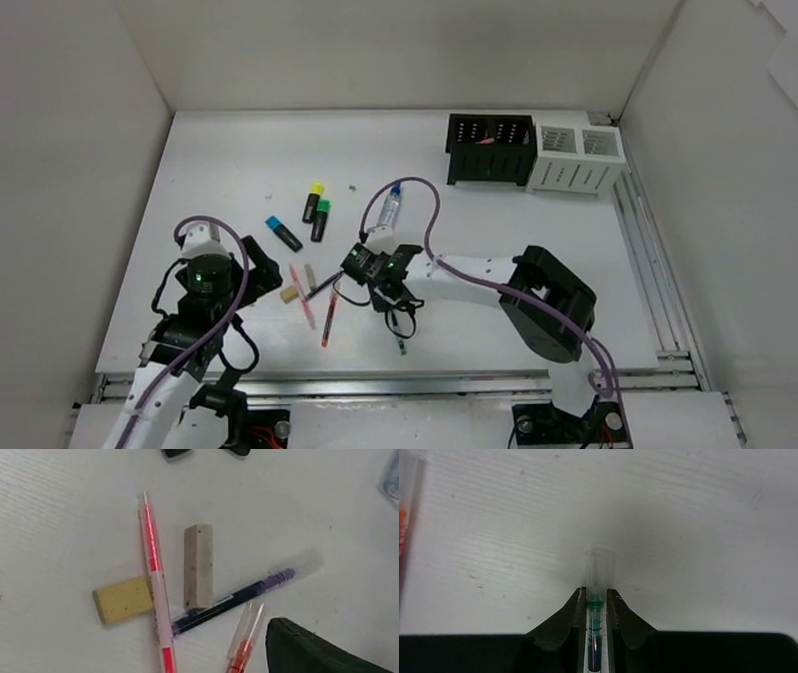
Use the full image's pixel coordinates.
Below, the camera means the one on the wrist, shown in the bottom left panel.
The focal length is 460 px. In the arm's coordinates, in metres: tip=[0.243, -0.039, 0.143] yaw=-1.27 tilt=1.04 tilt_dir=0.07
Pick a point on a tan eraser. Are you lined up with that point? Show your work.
Tan eraser: pixel (198, 565)
Where the gripper would land if it went straight down: (50, 624)
Offset right in the image: about 0.090 m
Offset up in the image: about 0.038 m
Image right, in the arm's axes = (cos(yaw), sin(yaw)) = (cos(-1.27), sin(-1.27)) = (0.296, -0.955)
Image up, in the arm's axes = (-sin(yaw), cos(yaw)) = (0.955, 0.296)
Move = offset right * image right + offset up * image up = 0.090 * (0.296, -0.955) + 0.038 * (0.955, 0.296) = (0.063, -0.075) m
Target = tip + move = (0.243, -0.039) + (0.063, -0.075) = (0.306, -0.114) m
Distance to move = sqrt(0.063^2 + (-0.075)^2) = 0.098 m
Lined up (within 0.02 m)? 0.098 >= 0.02, so no
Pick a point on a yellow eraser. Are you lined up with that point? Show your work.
Yellow eraser: pixel (123, 600)
Where the gripper would land if it went straight down: (50, 624)
Offset right in the image: about 0.042 m
Offset up in the image: about 0.015 m
Image right, in the arm's axes = (cos(yaw), sin(yaw)) = (cos(-1.27), sin(-1.27)) = (0.296, -0.955)
Image up, in the arm's axes = (-sin(yaw), cos(yaw)) = (0.955, 0.296)
Move = offset right * image right + offset up * image up = 0.042 * (0.296, -0.955) + 0.015 * (0.955, 0.296) = (0.027, -0.036) m
Target = tip + move = (0.243, -0.039) + (0.027, -0.036) = (0.270, -0.075) m
Distance to move = sqrt(0.027^2 + (-0.036)^2) = 0.045 m
Lined up (within 0.02 m)? 0.045 >= 0.02, so no
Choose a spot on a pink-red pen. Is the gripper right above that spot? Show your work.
Pink-red pen: pixel (160, 622)
Where the gripper would land if it went straight down: (50, 624)
Offset right in the image: about 0.065 m
Offset up in the image: about 0.001 m
Image right, in the arm's axes = (cos(yaw), sin(yaw)) = (cos(-1.27), sin(-1.27)) = (0.296, -0.955)
Image up, in the arm's axes = (-sin(yaw), cos(yaw)) = (0.955, 0.296)
Move = offset right * image right + offset up * image up = 0.065 * (0.296, -0.955) + 0.001 * (0.955, 0.296) = (0.020, -0.062) m
Target = tip + move = (0.243, -0.039) + (0.020, -0.062) = (0.263, -0.101) m
Distance to move = sqrt(0.020^2 + (-0.062)^2) = 0.065 m
Lined up (within 0.02 m)? 0.065 >= 0.02, so no
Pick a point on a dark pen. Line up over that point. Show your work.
Dark pen: pixel (235, 600)
Where the gripper would land if it went straight down: (50, 624)
Offset right in the image: about 0.123 m
Offset up in the image: about 0.016 m
Image right, in the arm's axes = (cos(yaw), sin(yaw)) = (cos(-1.27), sin(-1.27)) = (0.296, -0.955)
Image up, in the arm's axes = (-sin(yaw), cos(yaw)) = (0.955, 0.296)
Move = offset right * image right + offset up * image up = 0.123 * (0.296, -0.955) + 0.016 * (0.955, 0.296) = (0.052, -0.113) m
Target = tip + move = (0.243, -0.039) + (0.052, -0.113) = (0.295, -0.152) m
Distance to move = sqrt(0.052^2 + (-0.113)^2) = 0.124 m
Lined up before the move (within 0.02 m)? 0.124 >= 0.02, so no
